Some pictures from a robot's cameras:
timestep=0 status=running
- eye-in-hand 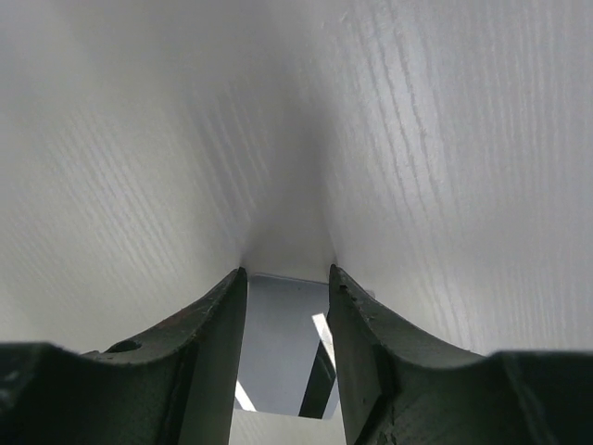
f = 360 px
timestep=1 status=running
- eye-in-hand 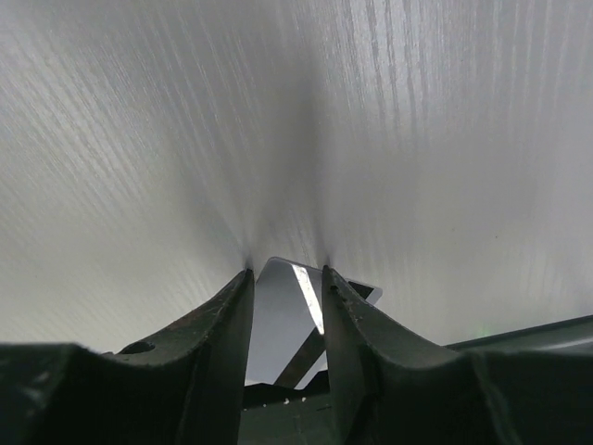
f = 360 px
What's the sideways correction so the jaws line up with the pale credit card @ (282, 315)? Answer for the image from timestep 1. 0.3cm to the left
